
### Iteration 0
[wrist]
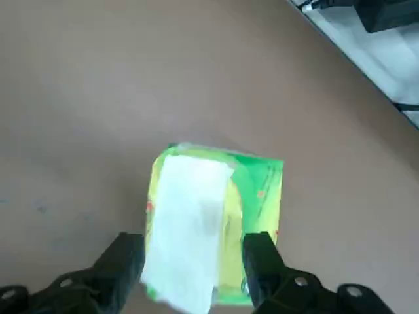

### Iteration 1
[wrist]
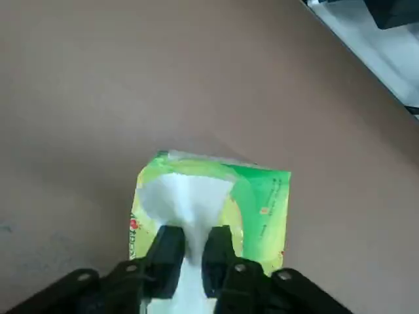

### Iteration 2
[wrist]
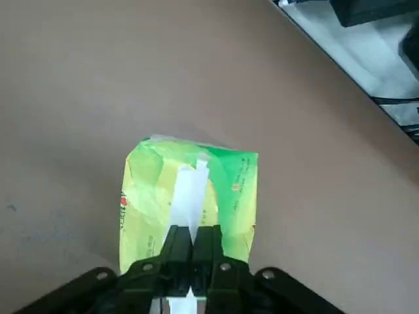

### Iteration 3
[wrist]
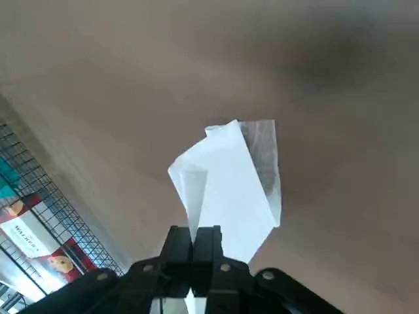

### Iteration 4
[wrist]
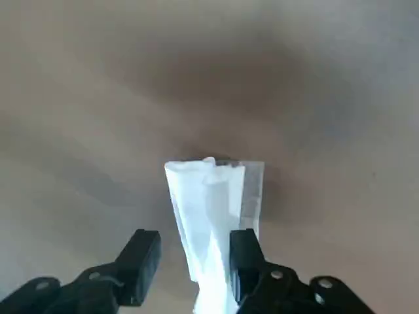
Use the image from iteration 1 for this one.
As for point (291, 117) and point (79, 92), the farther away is point (291, 117).
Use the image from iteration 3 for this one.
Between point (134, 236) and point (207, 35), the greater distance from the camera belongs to point (134, 236).
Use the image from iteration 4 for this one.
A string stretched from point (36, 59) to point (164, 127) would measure 8.5 centimeters.
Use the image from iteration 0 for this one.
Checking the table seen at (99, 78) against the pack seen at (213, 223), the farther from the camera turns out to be the table.
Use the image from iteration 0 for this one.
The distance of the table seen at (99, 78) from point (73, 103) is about 3.3 centimeters.
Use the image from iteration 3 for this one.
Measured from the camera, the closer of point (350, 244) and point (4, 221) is point (350, 244).
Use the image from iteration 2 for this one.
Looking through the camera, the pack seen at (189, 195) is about 15.6 centimeters away.
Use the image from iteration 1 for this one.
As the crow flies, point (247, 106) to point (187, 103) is 5.5 centimeters.
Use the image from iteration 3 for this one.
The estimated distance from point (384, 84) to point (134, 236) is 35.0 centimeters.
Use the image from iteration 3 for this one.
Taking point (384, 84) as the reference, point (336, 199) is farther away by 5.5 centimeters.
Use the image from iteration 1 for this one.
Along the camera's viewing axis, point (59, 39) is 20.2 centimeters out.
